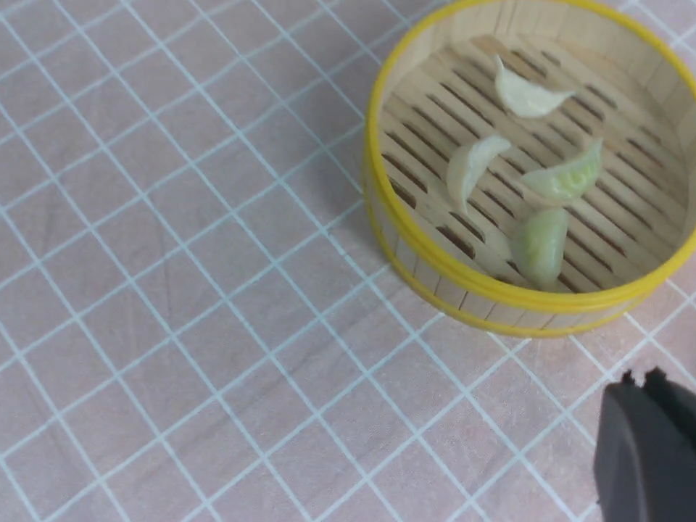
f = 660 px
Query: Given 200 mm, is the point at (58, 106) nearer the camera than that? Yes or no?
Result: No
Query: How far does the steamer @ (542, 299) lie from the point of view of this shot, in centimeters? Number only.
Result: 36.9
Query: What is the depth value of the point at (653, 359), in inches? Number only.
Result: 16.5
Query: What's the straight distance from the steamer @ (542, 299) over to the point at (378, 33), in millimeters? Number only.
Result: 267
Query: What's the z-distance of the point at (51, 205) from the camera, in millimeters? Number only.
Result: 465
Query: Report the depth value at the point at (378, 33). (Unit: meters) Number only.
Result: 0.521
